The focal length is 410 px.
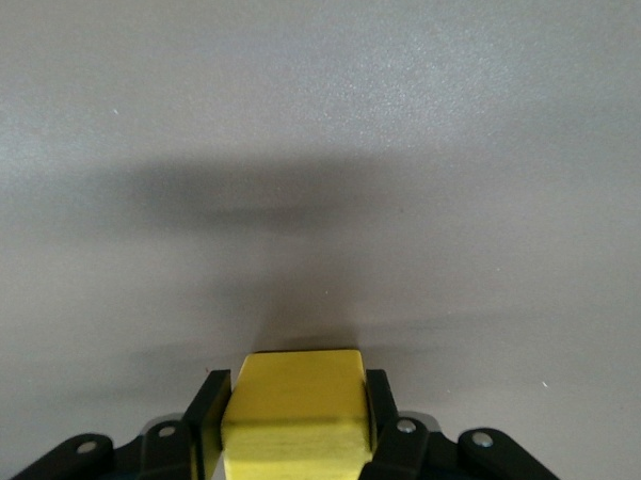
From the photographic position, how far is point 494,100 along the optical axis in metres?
0.150

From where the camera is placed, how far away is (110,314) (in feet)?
0.572

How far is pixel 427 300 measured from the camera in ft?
0.552

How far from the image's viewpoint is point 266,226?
0.537ft

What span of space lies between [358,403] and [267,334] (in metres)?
0.056

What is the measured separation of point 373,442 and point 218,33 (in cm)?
14.8

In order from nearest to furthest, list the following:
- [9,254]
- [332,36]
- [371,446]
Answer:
[371,446], [332,36], [9,254]

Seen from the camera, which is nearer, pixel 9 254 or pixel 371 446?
pixel 371 446

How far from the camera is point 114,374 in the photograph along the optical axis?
0.594 feet

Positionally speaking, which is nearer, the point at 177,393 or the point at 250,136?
the point at 250,136

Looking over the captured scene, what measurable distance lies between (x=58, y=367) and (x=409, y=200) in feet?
0.549

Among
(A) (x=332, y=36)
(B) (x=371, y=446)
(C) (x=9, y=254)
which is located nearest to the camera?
(B) (x=371, y=446)

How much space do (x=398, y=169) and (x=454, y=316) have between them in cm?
6.5

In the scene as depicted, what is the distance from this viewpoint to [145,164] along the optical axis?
6.28 inches

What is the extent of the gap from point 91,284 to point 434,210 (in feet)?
0.471

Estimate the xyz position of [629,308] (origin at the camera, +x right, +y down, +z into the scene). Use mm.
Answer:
(126, 28, 166)

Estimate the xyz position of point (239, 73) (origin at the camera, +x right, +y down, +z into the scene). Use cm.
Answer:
(-3.0, -6.1, 15.1)

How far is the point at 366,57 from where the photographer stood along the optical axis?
0.148 metres

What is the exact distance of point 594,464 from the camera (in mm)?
183

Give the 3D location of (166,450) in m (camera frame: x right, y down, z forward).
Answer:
(-0.039, 0.054, 0.105)

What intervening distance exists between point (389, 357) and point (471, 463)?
75mm

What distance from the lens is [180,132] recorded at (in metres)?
0.156

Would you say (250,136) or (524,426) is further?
(524,426)
